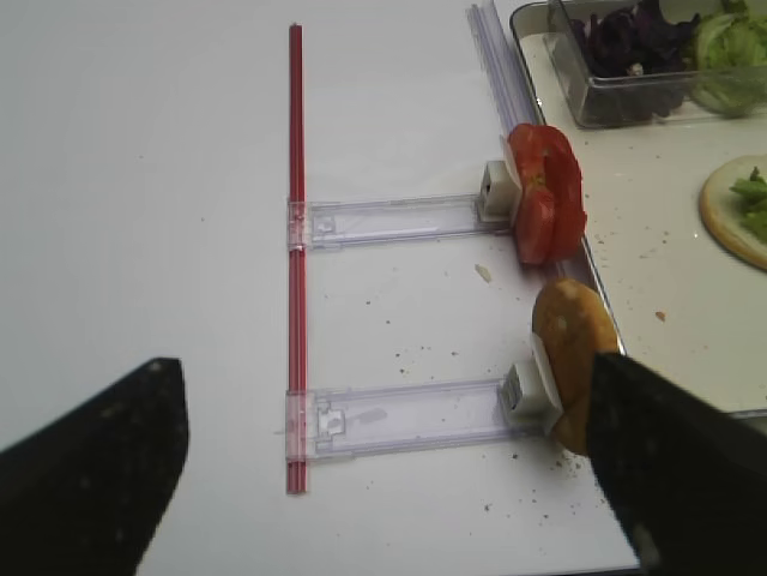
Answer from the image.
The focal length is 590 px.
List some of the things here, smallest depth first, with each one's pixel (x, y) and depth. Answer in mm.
red rail: [296, 479]; 316 mm
clear plastic rail: [320, 424]; 332 mm
red tomato slice: [535, 222]; 351 mm
red tomato slice: [543, 155]; 366 mm
beige tray: [683, 306]; 367 mm
round flat bread: [720, 211]; 390 mm
clear plastic rail: [312, 226]; 409 mm
clear plastic container: [593, 101]; 440 mm
green lettuce: [734, 37]; 442 mm
purple lettuce: [638, 40]; 460 mm

